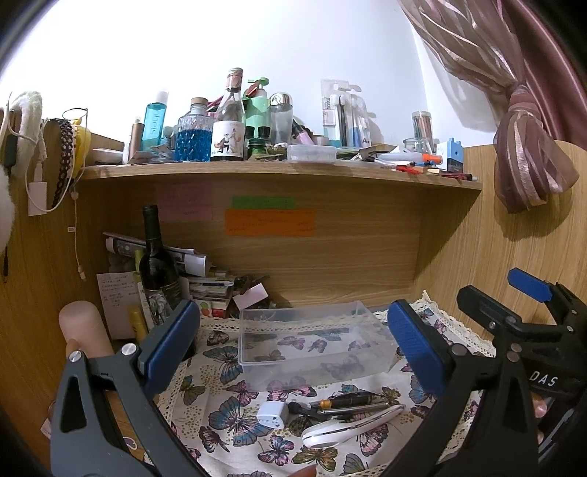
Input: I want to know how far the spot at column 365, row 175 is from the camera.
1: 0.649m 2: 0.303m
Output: 2: 0.303m
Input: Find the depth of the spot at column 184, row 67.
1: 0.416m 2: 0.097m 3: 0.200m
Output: 1: 0.416m
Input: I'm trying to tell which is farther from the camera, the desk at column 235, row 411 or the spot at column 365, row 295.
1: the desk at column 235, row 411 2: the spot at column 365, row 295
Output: 2: the spot at column 365, row 295
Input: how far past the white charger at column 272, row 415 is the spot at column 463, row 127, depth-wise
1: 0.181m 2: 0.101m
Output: 1: 0.181m
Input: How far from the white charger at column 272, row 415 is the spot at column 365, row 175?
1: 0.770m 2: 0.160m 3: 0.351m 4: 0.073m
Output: 3: 0.351m
